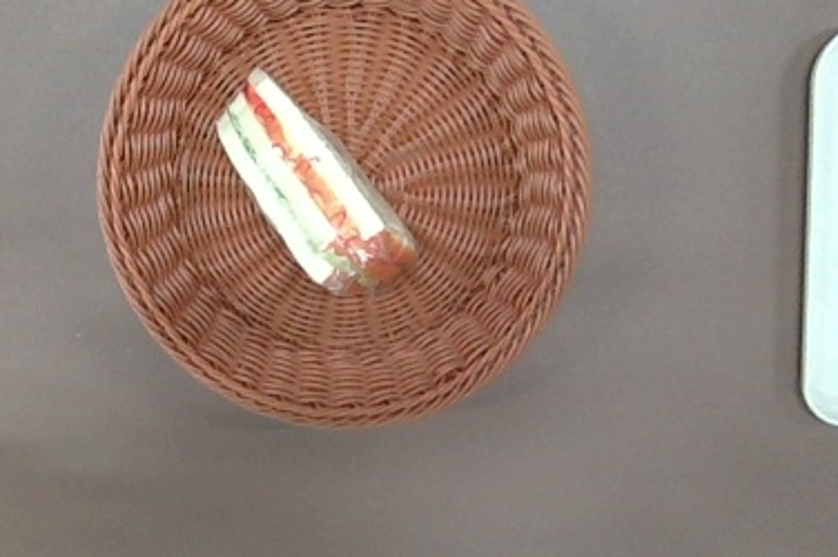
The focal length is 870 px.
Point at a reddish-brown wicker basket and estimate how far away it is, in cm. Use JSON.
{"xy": [391, 36], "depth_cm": 52.6}
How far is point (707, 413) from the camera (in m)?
0.605
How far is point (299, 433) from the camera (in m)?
0.619
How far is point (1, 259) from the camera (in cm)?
58.9
